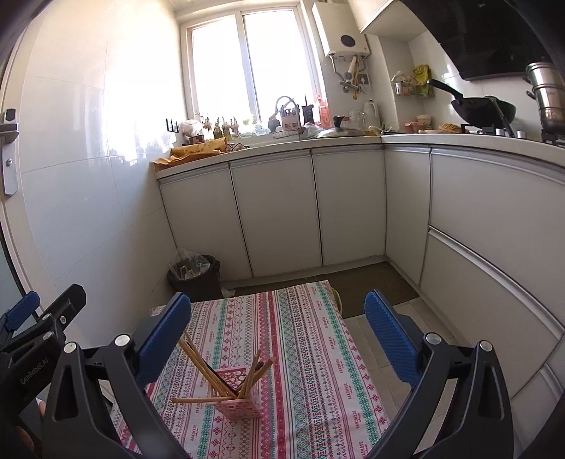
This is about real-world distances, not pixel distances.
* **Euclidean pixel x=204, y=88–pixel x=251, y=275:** 1.50 m
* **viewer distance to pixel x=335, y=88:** 1.33 m
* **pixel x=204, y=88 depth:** 1.41 m
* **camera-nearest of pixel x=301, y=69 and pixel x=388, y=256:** Pixel x=388, y=256
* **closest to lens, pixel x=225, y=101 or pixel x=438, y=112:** Pixel x=438, y=112
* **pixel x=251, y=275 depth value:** 1.22 m
